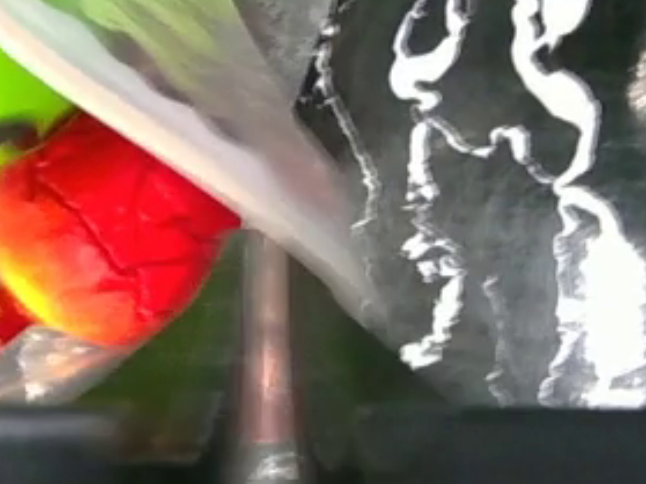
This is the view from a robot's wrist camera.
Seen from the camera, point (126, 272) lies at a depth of 21.3 cm.
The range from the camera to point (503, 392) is 32.1 cm.
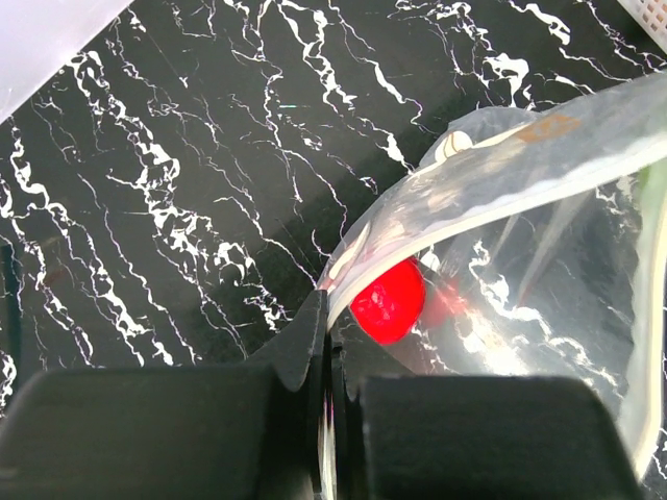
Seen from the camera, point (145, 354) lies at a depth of 41.1 cm.
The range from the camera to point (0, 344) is 45.2 cm.
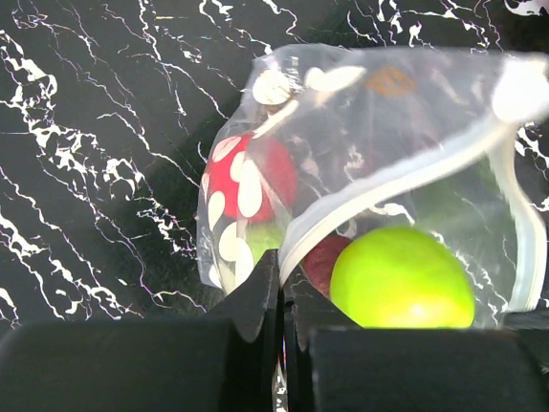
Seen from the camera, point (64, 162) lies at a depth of 39.1 cm.
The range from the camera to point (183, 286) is 37.4 cm.
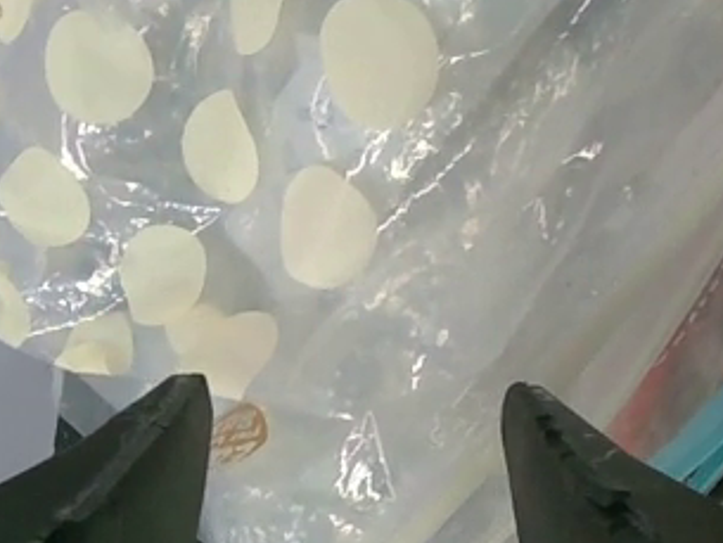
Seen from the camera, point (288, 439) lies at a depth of 23.8 cm.
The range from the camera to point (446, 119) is 19.6 cm.
